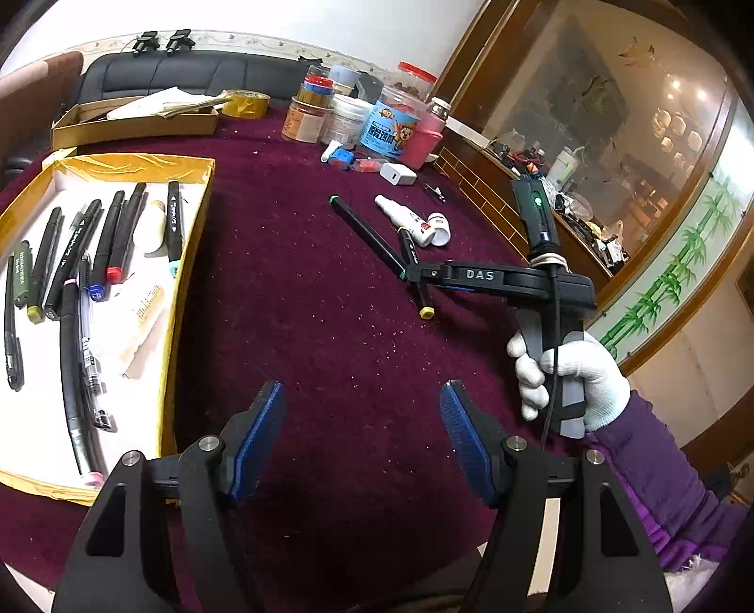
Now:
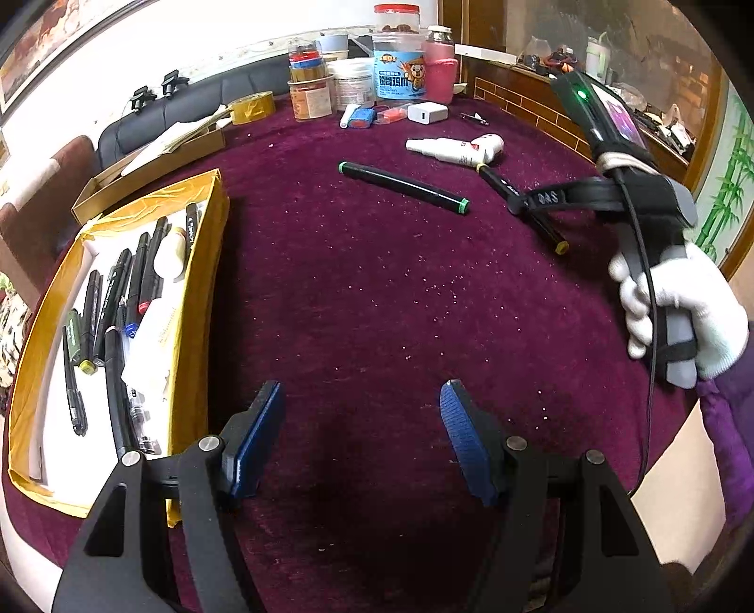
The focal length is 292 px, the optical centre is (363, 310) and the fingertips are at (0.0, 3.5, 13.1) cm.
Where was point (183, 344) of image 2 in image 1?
[173, 329]
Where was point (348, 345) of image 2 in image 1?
[308, 365]
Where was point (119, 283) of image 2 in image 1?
[84, 234]
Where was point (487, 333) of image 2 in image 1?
[416, 380]
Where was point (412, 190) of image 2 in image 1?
[374, 245]
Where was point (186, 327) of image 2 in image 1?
[175, 313]
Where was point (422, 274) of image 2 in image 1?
[371, 321]
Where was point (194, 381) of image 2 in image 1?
[173, 367]
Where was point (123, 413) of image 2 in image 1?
[77, 379]
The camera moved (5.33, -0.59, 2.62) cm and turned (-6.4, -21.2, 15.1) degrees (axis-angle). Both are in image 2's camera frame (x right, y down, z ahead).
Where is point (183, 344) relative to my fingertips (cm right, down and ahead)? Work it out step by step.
Match in image 1: (173, 329)
Lens distortion: noticeable, but triangulation still works here
With the camera's turn undone = (173, 329) rotated by (6.4, 21.2, -15.1) degrees = (307, 325)
Shift in x = 307 - 183 = 124 px
Pixels from centre = 307 - 363 = -56 px
Depth = (focal length * move right - pixels from centre * move ahead) / shift = (292 * 5.33 - (-56) * 2.62) / 124 = (1556.36 - (-146.72)) / 124 = 1703.08 / 124 = 13.7 cm
Right of the camera ≈ -9.8 cm
Down from the camera ≈ 1.9 cm
Offset = (right, down, depth) - fingertips = (-9.8, 1.9, 13.7) - (0.0, 3.5, 13.1) = (-9.8, -1.6, 0.6) cm
Between the fingers? no
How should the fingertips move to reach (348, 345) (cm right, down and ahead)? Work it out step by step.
Match in image 1: (308, 365)
Lens distortion: small
With the camera's turn undone = (308, 365) rotated by (6.4, 21.2, -15.1) degrees = (428, 330)
Shift in x = 428 - 348 = 80 px
Pixels from centre = 428 - 363 = 65 px
Depth = (focal length * move right - pixels from centre * move ahead) / shift = (292 * 5.33 - 65 * 2.62) / 80 = (1556.36 - 170.3) / 80 = 1386.06 / 80 = 17.3 cm
Right of the camera = (x - centre x) * depth / focal length = (348 - 363) * 17.3 / 292 = -0.9 cm
Down from the camera = (y - centre y) * depth / focal length = (345 - 310) * 17.3 / 292 = 2.1 cm
Offset = (right, down, depth) - fingertips = (-0.9, 2.1, 17.3) - (0.0, 3.5, 13.1) = (-0.9, -1.4, 4.2) cm
Between the fingers? no
